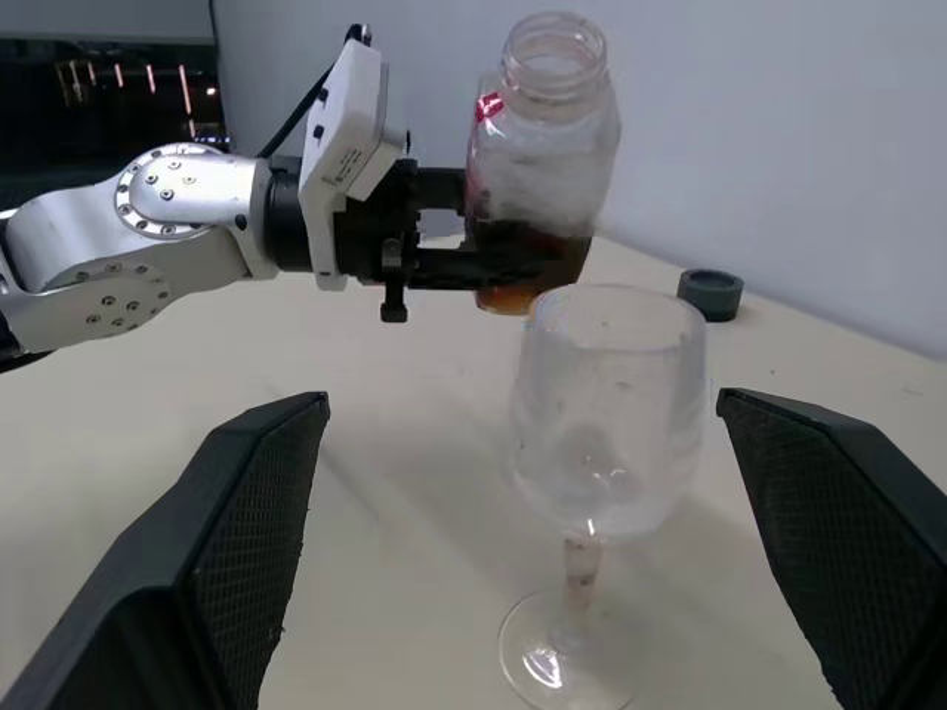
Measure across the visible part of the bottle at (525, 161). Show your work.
Actual size: about 5.9 cm
Edges: (468, 151), (610, 176)
Size in pixels = sqrt((610 - 468)^2 + (176 - 151)^2) = 144 px
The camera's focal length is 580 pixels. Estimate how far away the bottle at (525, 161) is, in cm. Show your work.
Depth = focal length * actual size / size in pixels = 580 * 5.9 / 144 = 23.8 cm
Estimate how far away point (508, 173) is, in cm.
23.5
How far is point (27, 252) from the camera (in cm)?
24.6
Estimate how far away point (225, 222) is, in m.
0.257
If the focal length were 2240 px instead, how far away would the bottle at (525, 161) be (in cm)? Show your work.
Depth = focal length * actual size / size in pixels = 2240 * 5.9 / 144 = 91.8 cm
